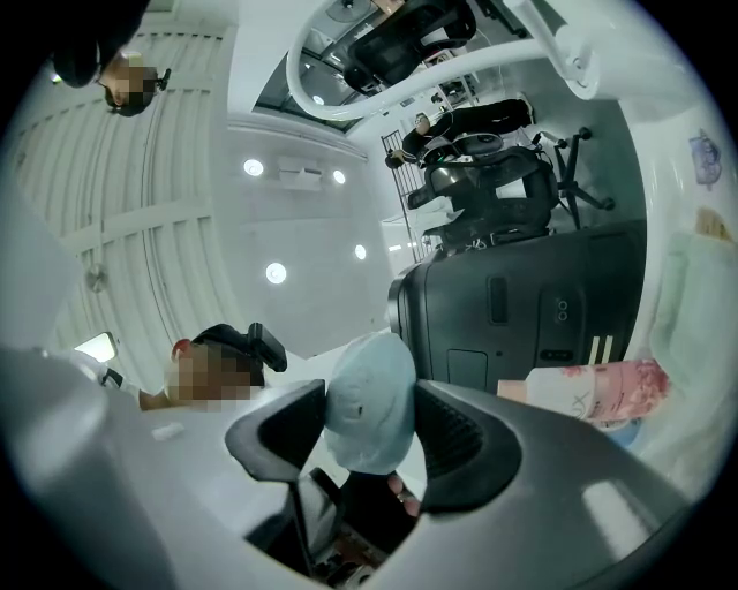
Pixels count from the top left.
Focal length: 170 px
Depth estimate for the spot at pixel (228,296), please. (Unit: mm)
1251

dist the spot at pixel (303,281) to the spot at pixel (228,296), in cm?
338.3

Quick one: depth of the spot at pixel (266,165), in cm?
366.8

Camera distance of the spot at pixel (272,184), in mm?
3888

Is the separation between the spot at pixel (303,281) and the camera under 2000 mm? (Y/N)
N

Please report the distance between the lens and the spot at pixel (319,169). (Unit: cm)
476.6

